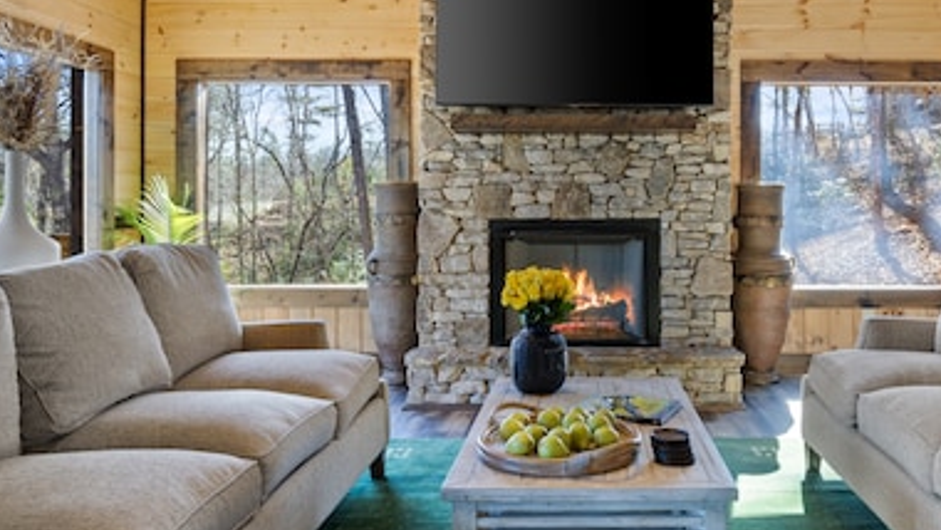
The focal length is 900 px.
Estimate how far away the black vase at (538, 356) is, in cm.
298.2
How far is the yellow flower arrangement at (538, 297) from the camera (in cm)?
290.8
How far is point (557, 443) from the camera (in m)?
2.104
